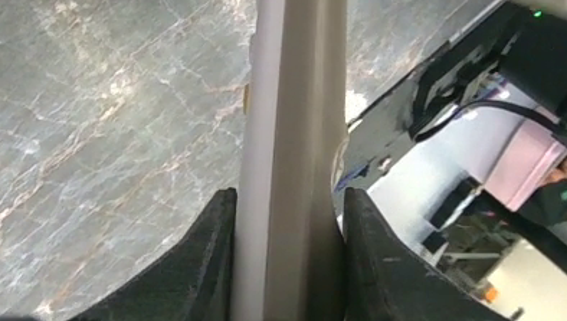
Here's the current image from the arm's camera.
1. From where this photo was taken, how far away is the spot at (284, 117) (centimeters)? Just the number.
12
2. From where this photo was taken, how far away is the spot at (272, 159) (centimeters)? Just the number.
12
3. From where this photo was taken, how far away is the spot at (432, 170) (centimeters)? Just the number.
60
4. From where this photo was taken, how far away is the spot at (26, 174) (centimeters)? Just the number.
18
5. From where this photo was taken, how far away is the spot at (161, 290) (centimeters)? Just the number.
9
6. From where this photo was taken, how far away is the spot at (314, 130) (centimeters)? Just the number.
12
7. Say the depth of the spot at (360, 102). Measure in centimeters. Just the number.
34
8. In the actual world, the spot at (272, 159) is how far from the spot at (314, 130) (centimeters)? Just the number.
1
